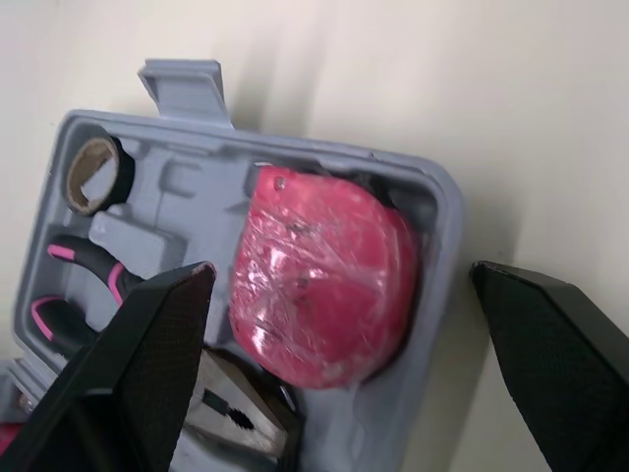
Question: Does the camera see the surface at <137, 320> from a shorter distance than the surface at <342, 255>? Reply YES or NO.
Answer: YES.

Question: Distance of the surface at <79, 114> from the lens in centimeters? No need to be exact. Write numbers in words.
Answer: Eighteen centimetres.

Question: What's the z-distance of the surface at <335, 38> from the camera in centimeters? No need to be exact. Write numbers in words.
Answer: Fourteen centimetres.

Question: The surface at <335, 38> from the surface at <571, 253>, distance in centimeters? No need to be exact. Write numbers in words.
Answer: Ten centimetres.

Question: Along the viewing direction, how far away is the surface at <554, 231> in centimeters? No need to be exact. Write numbers in words.
Answer: Ten centimetres.

Question: Is the surface at <571, 253> more distant from the camera than 20 centimetres? Reply YES or NO.
Answer: NO.

